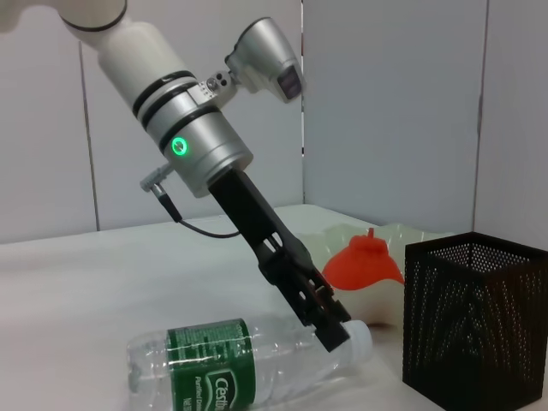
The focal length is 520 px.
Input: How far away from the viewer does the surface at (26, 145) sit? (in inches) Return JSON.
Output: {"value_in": 32.2}
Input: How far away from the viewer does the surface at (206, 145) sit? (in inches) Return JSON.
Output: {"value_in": 14.8}
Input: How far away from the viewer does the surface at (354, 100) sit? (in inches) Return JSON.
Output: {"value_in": 35.4}
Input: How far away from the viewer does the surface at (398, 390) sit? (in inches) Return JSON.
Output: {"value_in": 15.4}
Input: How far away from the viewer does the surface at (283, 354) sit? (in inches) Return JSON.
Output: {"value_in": 14.5}
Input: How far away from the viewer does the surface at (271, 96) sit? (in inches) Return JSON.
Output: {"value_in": 39.4}
